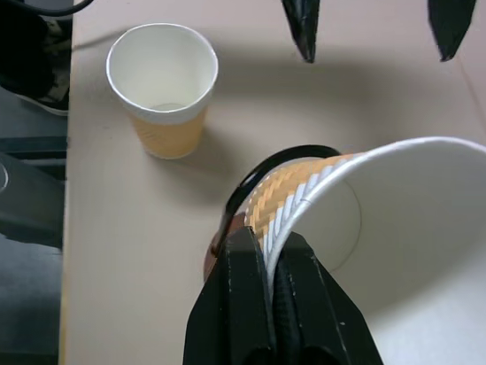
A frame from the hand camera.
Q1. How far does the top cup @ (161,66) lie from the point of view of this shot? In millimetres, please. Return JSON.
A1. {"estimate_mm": 263}

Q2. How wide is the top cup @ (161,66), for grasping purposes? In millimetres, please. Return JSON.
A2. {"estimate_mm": 68}

